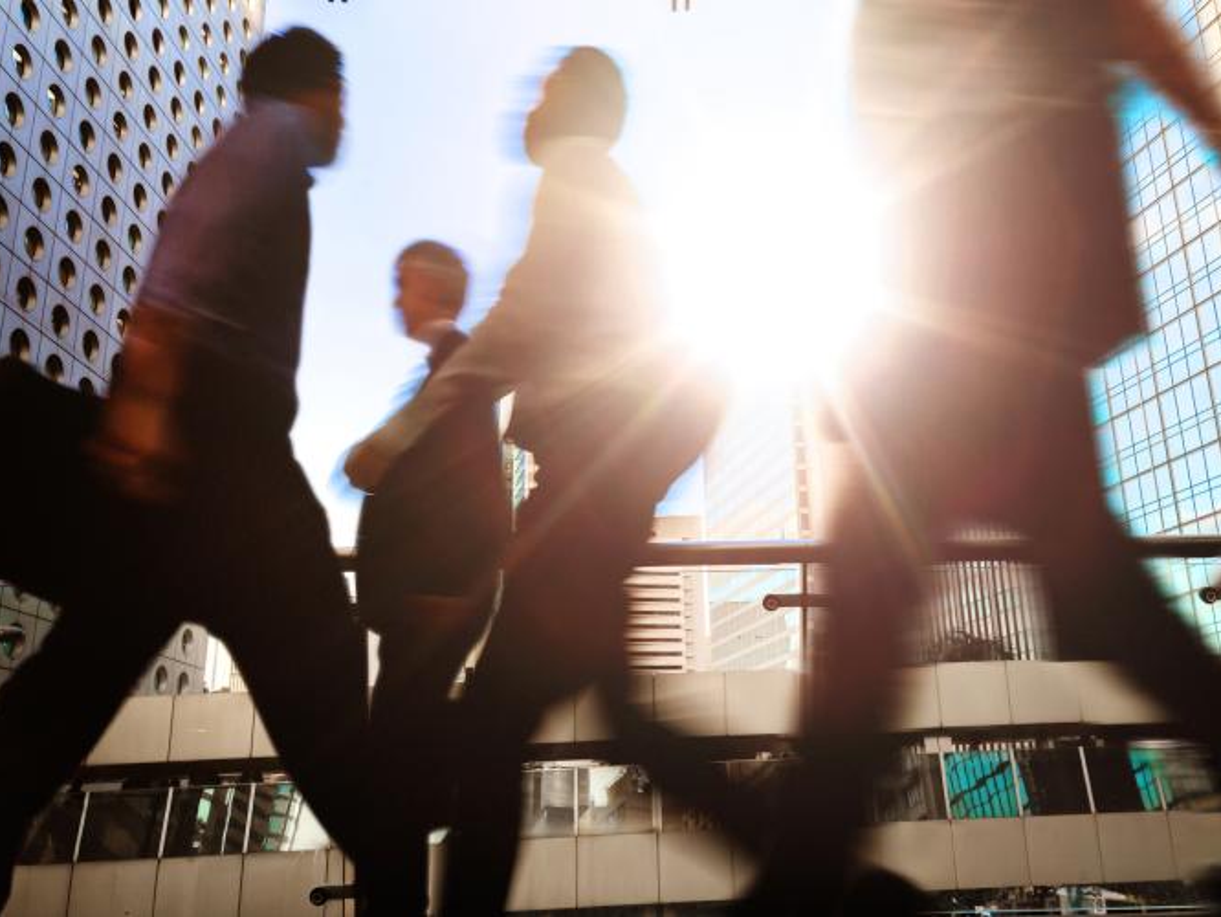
Operator: depth from camera for the spot at (866, 439)
Robot: 2.29 metres
Operator: What's nearer the camera in this picture, the suit jacket @ (433, 514) or the spot at (1047, 457)?
Robot: the spot at (1047, 457)
Operator: How far back from the lens is the spot at (967, 266)?
Robot: 2.30 metres
Operator: If I'm looking through this camera, how far away is the spot at (422, 607)?
Robot: 2.83 metres
Operator: Roughly how far is the spot at (422, 607) from the suit jacket @ (433, 514) in the actual scene?
Robot: 0.25 metres
Operator: Work out how far the spot at (866, 439) is from the spot at (1047, 457).
Robot: 0.36 metres
